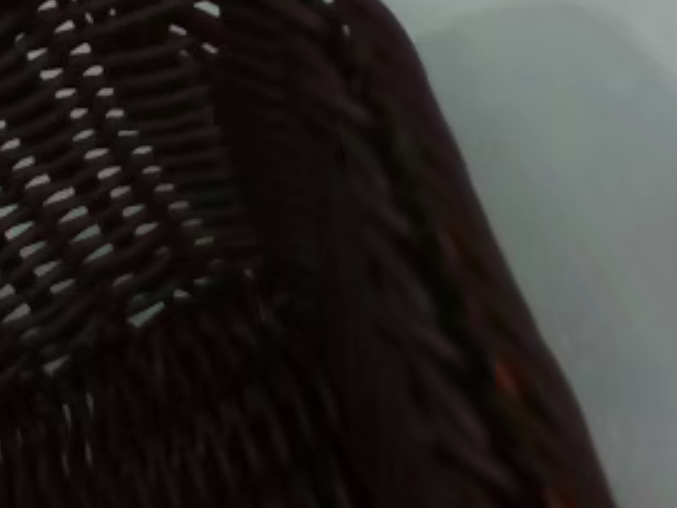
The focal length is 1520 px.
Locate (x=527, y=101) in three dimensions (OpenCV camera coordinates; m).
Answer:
(0.043, -0.035, 0.348)

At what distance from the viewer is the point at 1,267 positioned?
1.135ft

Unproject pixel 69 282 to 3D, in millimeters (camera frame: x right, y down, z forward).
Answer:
(-63, 7, 355)

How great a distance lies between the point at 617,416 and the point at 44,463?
0.425 ft

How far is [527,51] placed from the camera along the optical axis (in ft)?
1.164

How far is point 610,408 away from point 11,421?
14.0 cm

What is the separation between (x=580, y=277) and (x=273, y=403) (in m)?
0.070

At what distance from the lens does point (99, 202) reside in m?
0.342

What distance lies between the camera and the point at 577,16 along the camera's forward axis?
0.354 metres

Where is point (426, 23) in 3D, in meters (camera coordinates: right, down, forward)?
(0.022, -0.057, 0.373)

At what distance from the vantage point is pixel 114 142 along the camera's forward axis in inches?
13.03

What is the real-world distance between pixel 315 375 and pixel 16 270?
7.5 cm

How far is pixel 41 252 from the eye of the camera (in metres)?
0.346

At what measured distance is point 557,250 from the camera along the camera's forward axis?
32.7 centimetres

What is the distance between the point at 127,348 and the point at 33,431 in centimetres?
2.8

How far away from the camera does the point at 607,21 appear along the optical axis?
13.79 inches

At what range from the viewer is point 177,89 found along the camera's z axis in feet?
1.051
